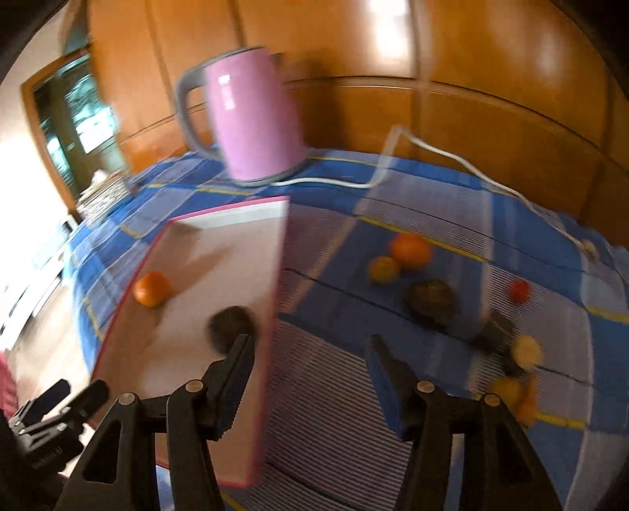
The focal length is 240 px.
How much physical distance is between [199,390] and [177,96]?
431 mm

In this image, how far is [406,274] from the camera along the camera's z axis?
0.751ft

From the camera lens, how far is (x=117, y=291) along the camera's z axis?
0.273m

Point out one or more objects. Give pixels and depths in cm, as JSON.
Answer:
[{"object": "blue checked cloth", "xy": [333, 393], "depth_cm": 16.3}, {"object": "yellowish fruit", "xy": [383, 269], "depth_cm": 21.4}]

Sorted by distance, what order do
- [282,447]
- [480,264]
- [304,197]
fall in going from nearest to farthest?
1. [282,447]
2. [480,264]
3. [304,197]

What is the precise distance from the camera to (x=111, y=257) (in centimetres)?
35.1

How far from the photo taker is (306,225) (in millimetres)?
296

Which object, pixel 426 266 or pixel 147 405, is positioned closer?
pixel 147 405

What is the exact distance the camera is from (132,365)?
7.46 inches

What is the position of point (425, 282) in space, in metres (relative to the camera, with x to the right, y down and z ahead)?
(0.102, 0.007, 0.196)

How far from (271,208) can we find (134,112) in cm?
109.9

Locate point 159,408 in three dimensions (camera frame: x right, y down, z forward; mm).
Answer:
(-51, 46, 62)

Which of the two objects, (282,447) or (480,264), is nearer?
(282,447)

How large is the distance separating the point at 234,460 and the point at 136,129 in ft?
4.403

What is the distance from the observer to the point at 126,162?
109.0 centimetres

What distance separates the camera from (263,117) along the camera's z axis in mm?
311

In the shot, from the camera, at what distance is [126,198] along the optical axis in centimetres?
54.6

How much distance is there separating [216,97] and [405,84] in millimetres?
325
